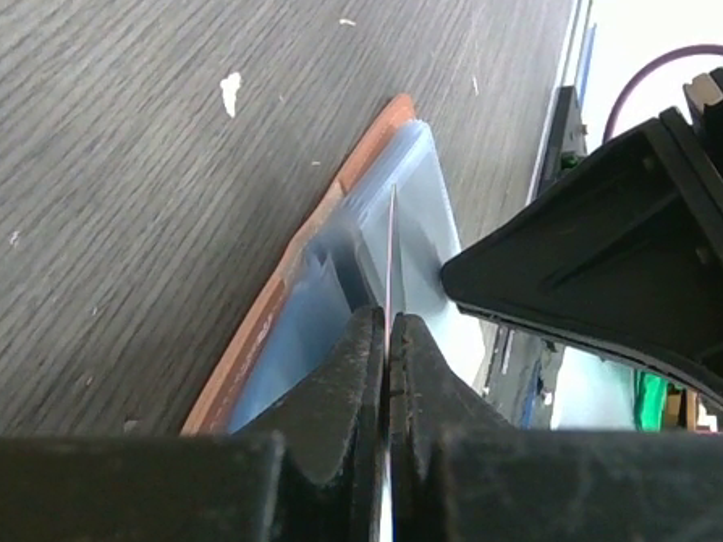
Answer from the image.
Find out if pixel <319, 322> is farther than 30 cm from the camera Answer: no
